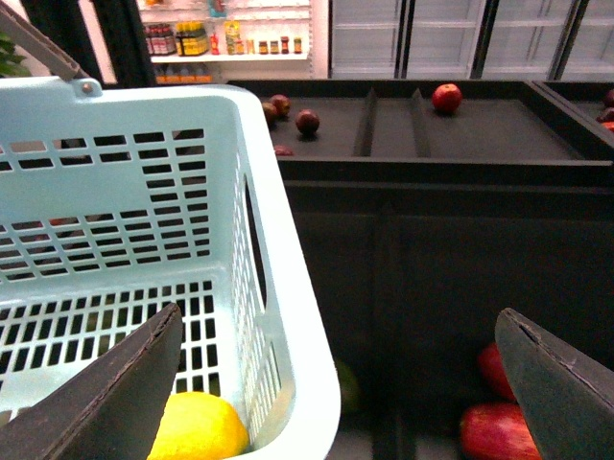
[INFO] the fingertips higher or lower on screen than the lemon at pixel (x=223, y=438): higher
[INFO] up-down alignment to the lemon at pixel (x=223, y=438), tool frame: down by 6.2 inches
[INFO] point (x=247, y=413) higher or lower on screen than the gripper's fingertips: lower
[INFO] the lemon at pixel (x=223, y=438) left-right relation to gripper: left
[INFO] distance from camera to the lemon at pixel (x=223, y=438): 9.2 inches
